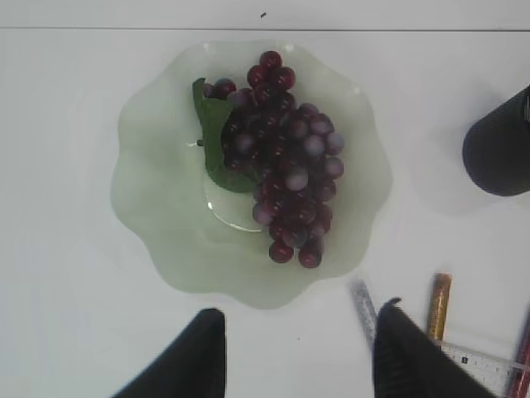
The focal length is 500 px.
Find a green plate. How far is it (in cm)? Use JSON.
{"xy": [147, 207], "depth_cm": 39.8}
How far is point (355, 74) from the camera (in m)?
0.474
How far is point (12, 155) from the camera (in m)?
0.432
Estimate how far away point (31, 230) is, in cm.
42.3
